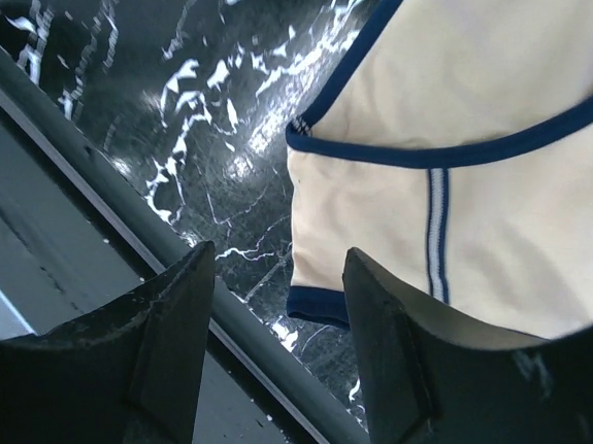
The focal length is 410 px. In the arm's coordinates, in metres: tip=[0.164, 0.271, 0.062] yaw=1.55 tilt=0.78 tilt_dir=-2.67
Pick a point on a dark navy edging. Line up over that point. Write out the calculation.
Dark navy edging: at (311, 304)
Spot straight below the gripper: (317, 227)
Error right in the picture ≈ 0.001 m
Error up in the picture ≈ -0.035 m
Picture right, in the arm's axes = (cos(yaw), sin(yaw)) = (cos(1.55), sin(1.55)) = (0.021, 1.000)
Picture up, in the arm's axes = (-sin(yaw), cos(yaw)) = (-1.000, 0.021)
Move = error right · picture right + error up · picture up = 0.001 · (0.021, 1.000) + (-0.035) · (-1.000, 0.021) = (0.035, 0.000) m
Goal = tip + move = (0.164, 0.271) + (0.035, 0.000) = (0.199, 0.271) m
Length of the move = √(0.035² + 0.000²) = 0.035 m
Lined up already (within 0.02 m)? 0.035 ≥ 0.02, so no
